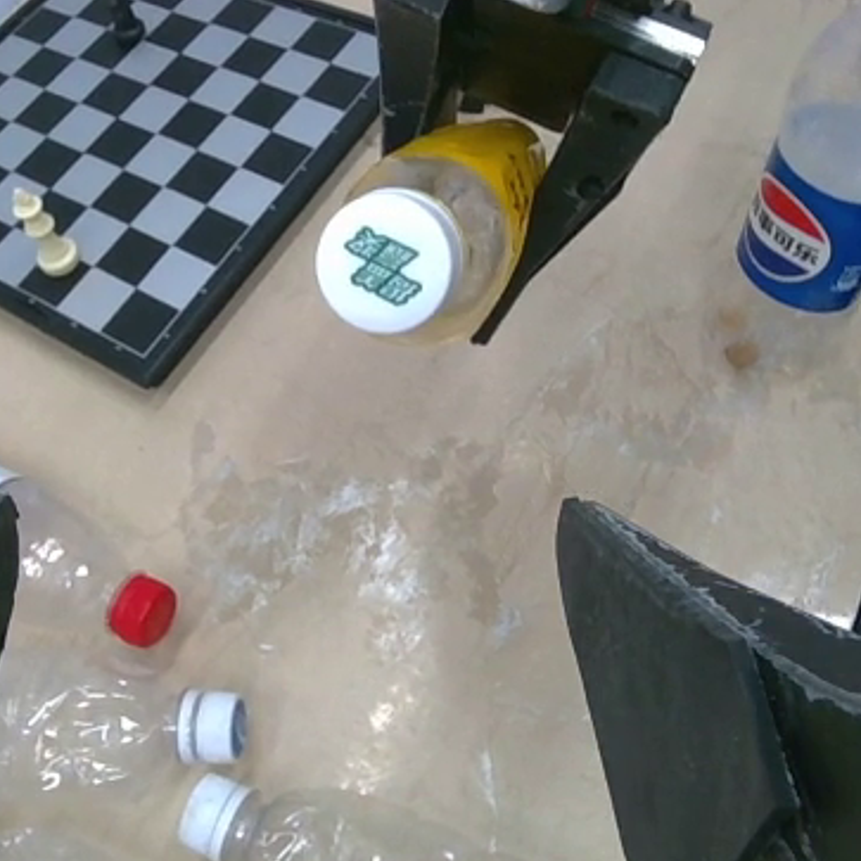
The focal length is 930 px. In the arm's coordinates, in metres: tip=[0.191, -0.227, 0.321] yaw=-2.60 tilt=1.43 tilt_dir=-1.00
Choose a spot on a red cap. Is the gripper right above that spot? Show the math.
Red cap: pixel (143, 610)
Spot straight below the gripper: (430, 808)
Gap right in the image ≈ -0.124 m
Gap up in the image ≈ 0.079 m
Image right, in the arm's axes = (cos(yaw), sin(yaw)) = (cos(-2.60), sin(-2.60)) = (-0.857, -0.516)
Image up, in the arm's axes = (-sin(yaw), cos(yaw)) = (0.516, -0.857)
Move = gap right × image right + gap up × image up = -0.124 × (-0.857, -0.516) + 0.079 × (0.516, -0.857) = (0.147, -0.004) m
Target = tip + move = (0.191, -0.227) + (0.147, -0.004) = (0.338, -0.231) m
Length of the move = √(0.147² + (-0.004)²) = 0.147 m
Lined up (within 0.02 m)? 0.147 ≥ 0.02, so no
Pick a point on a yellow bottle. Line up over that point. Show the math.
Yellow bottle: pixel (418, 254)
Spot straight below the gripper: (430, 808)
Gap right in the image ≈ 0.024 m
Gap up in the image ≈ 0.061 m
Image right, in the arm's axes = (cos(yaw), sin(yaw)) = (cos(-2.60), sin(-2.60)) = (-0.857, -0.516)
Image up, in the arm's axes = (-sin(yaw), cos(yaw)) = (0.516, -0.857)
Move = gap right × image right + gap up × image up = 0.024 × (-0.857, -0.516) + 0.061 × (0.516, -0.857) = (0.011, -0.065) m
Target = tip + move = (0.191, -0.227) + (0.011, -0.065) = (0.202, -0.292) m
Length of the move = √(0.011² + (-0.065)²) = 0.066 m
Lined up before moving (within 0.02 m)? 0.066 ≥ 0.02, so no
